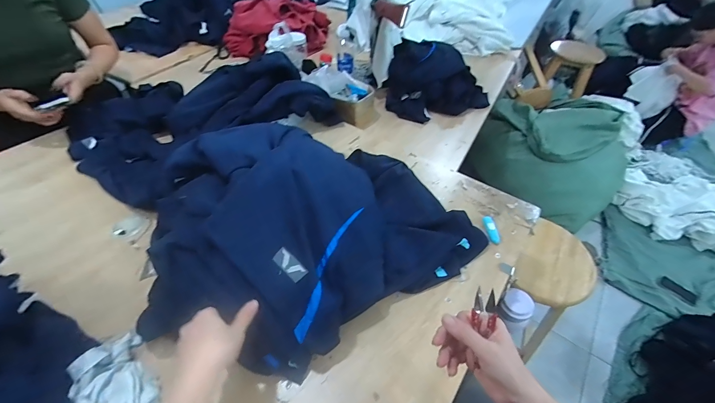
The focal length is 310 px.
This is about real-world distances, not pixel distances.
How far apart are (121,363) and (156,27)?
1383 mm

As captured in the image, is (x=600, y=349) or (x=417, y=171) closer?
(x=417, y=171)

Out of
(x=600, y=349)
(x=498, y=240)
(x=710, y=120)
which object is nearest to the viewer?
(x=498, y=240)

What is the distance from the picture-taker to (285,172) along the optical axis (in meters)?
0.53

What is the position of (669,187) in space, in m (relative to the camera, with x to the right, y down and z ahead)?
(1.722, -0.080, 1.711)

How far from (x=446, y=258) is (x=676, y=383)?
1063 mm

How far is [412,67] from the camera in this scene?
1014 millimetres

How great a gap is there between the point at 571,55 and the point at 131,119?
7.833ft

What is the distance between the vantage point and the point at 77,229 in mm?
661

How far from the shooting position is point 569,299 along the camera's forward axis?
0.78m

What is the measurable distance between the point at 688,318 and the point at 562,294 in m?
0.92

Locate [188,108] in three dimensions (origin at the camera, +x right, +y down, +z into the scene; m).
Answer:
(-0.438, -0.240, 0.807)

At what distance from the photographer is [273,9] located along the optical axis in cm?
126.4

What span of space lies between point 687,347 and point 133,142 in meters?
1.85

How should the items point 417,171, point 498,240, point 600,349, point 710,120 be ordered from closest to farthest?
point 498,240 < point 417,171 < point 600,349 < point 710,120

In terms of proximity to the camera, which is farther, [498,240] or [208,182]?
[498,240]

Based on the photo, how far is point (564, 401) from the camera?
3.774 feet

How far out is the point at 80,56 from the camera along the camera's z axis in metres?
1.01

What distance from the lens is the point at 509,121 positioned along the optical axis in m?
1.49

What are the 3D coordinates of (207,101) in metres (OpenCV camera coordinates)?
(-0.391, -0.259, 0.809)

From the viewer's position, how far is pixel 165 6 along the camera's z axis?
4.383 feet

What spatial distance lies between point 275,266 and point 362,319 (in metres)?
0.19

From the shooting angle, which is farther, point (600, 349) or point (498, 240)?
point (600, 349)
